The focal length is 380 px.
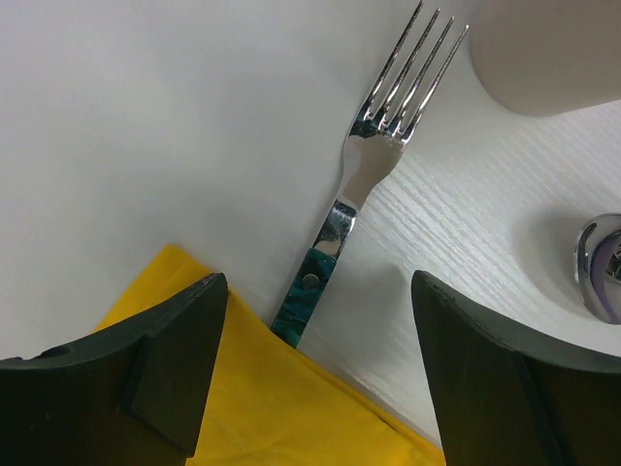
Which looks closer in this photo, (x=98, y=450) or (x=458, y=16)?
(x=98, y=450)

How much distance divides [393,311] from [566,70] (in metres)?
0.098

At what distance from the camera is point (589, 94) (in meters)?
0.115

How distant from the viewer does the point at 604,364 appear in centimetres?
6.1

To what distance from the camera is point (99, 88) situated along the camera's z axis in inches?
5.44

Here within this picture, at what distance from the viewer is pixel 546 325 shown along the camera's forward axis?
15.3 cm

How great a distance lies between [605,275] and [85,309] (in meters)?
0.191

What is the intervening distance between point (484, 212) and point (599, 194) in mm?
49

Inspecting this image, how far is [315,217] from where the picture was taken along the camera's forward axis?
145 mm

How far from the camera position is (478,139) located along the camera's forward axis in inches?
5.81

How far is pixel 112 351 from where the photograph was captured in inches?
2.91

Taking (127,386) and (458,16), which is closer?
(127,386)

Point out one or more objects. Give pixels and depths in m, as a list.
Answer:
- green handle [303, 296]: 0.144 m

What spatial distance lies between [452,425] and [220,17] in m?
0.156

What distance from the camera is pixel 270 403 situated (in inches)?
5.68

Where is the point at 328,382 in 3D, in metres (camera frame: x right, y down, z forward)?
(0.005, 0.058, 0.147)

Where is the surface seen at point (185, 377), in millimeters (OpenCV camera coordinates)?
(-36, 40, 105)

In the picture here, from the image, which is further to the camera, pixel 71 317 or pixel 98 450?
pixel 71 317
